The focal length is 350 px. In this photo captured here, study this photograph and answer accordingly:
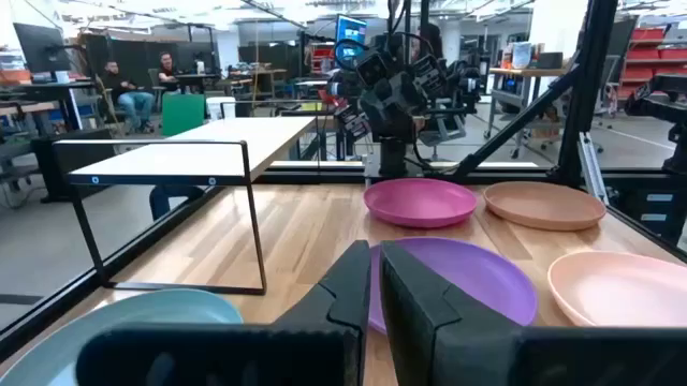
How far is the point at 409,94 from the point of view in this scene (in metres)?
0.560

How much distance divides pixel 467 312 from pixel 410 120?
665 millimetres

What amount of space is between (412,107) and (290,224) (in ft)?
0.916

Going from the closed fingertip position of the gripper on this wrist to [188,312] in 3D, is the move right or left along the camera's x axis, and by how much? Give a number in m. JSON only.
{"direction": "left", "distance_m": 0.177}

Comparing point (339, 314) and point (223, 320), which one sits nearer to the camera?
point (339, 314)

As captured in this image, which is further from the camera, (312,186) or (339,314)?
(312,186)

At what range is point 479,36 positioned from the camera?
13.778ft

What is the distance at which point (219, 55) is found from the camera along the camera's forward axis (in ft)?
15.006

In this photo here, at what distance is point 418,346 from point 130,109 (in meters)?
5.236

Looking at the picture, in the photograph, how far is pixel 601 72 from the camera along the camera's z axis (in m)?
0.645

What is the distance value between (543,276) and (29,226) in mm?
3583

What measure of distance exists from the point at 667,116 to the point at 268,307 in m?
0.840

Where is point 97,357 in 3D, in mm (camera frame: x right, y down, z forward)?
(-24, 16, 34)

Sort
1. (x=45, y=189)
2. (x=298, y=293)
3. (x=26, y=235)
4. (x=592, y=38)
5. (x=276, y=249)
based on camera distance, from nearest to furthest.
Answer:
1. (x=298, y=293)
2. (x=276, y=249)
3. (x=592, y=38)
4. (x=26, y=235)
5. (x=45, y=189)

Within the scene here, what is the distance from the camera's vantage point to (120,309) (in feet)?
1.174

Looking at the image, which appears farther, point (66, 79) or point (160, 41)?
point (160, 41)

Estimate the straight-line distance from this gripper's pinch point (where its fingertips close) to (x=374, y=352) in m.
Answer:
0.241

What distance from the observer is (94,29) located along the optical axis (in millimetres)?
4056

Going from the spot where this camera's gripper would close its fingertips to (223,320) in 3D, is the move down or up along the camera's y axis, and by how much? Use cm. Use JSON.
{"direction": "down", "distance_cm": 10.8}

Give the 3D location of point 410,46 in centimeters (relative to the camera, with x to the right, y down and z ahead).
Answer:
(12.0, -27.7, 64.1)

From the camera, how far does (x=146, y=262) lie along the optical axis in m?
0.475

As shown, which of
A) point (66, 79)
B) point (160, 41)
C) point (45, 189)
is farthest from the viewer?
point (160, 41)

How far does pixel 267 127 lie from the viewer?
616mm

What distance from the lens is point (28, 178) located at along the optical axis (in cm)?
347.2

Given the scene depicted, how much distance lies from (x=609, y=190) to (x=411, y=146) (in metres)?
0.420

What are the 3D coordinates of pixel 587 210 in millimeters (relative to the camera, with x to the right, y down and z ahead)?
(405, 25, 577)

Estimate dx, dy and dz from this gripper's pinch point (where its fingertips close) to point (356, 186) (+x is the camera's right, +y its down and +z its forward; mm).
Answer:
(14, -41, 645)
